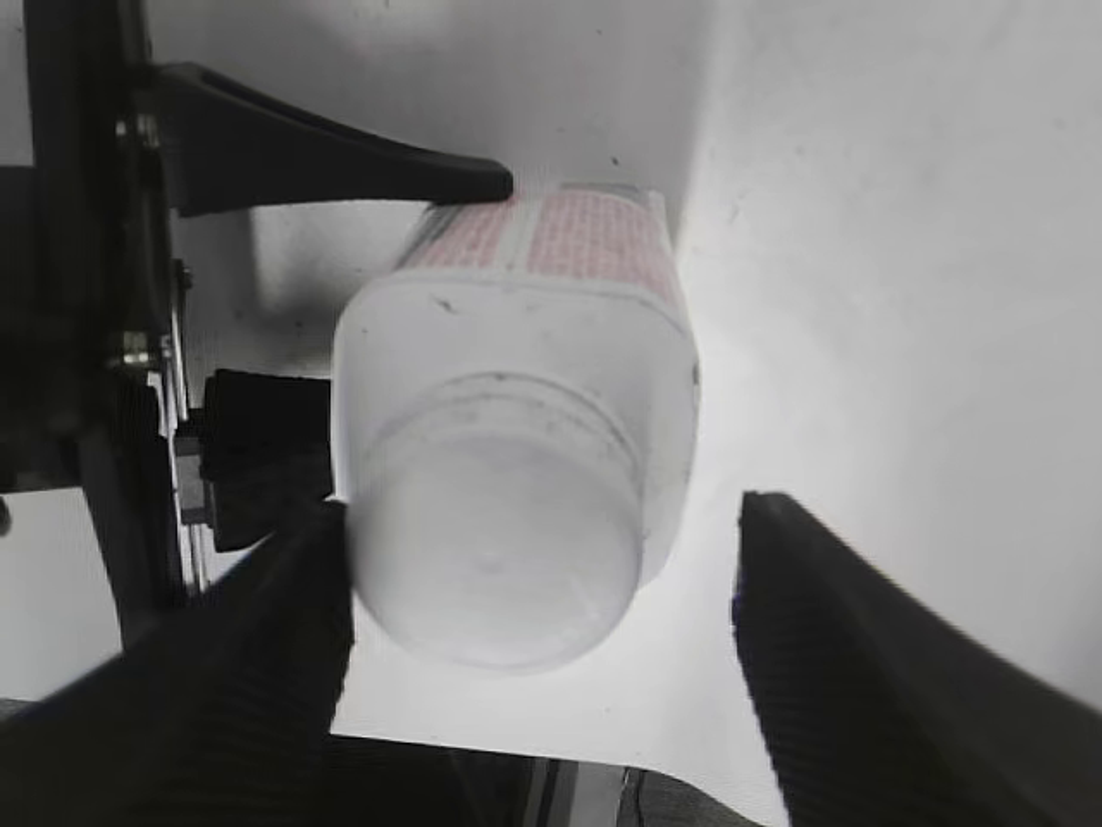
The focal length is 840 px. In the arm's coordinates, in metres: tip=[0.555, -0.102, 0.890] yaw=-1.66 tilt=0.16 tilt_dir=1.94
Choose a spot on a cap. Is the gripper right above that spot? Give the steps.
Cap: at (491, 552)
Going straight down, the gripper lands at: (547, 559)
Offset right in the picture ~ -0.006 m
Offset up in the picture ~ 0.012 m
Picture right, in the arm's axes = (cos(yaw), sin(yaw)) = (cos(-1.66), sin(-1.66)) = (-0.089, -0.996)
Picture up, in the arm's axes = (-sin(yaw), cos(yaw)) = (0.996, -0.089)
Move = offset right * picture right + offset up * picture up = -0.006 * (-0.089, -0.996) + 0.012 * (0.996, -0.089) = (0.012, 0.005) m
Goal = tip + move = (0.555, -0.102) + (0.012, 0.005) = (0.567, -0.097) m
Distance to move = sqrt(0.012**2 + 0.005**2) = 0.013 m
Lined up (within 0.02 m)? 0.013 < 0.02, so yes
